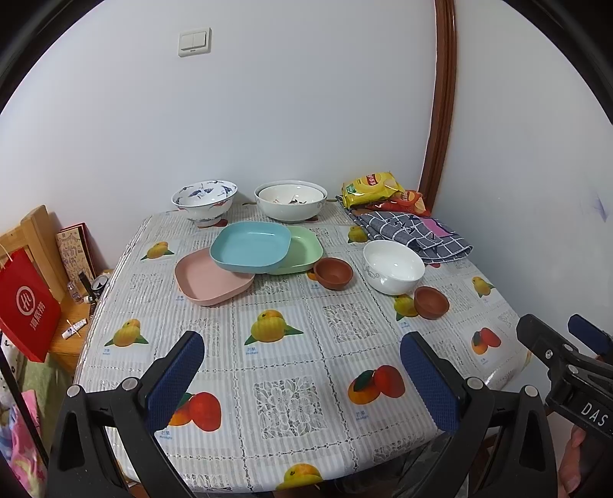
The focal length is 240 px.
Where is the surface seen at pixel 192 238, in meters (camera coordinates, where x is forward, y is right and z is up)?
(0.528, -0.268, 0.070)

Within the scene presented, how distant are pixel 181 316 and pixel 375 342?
1.030ft

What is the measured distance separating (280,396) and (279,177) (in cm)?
61.0

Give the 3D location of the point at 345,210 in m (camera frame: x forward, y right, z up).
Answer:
(0.690, 0.128, 0.171)

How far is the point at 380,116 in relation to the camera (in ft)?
2.048

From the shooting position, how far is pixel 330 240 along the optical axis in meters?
0.554

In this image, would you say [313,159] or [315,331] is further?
[313,159]

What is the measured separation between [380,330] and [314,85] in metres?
0.654

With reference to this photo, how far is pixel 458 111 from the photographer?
549 mm

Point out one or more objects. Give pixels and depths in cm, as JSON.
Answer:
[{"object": "worktop", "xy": [291, 345], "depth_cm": 32.7}]

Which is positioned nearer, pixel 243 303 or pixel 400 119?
pixel 243 303

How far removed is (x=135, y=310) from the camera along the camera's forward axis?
1.125 feet

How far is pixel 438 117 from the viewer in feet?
1.988

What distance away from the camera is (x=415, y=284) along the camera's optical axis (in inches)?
14.87

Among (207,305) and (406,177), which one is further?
(406,177)

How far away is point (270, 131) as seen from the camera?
1.958 feet

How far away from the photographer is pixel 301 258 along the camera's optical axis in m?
0.487

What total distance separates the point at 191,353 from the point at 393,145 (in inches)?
33.01
